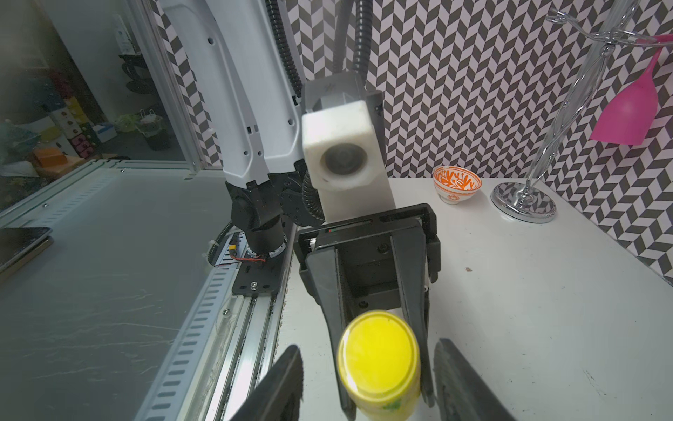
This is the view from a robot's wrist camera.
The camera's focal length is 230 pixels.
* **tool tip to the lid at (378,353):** 0.9 cm
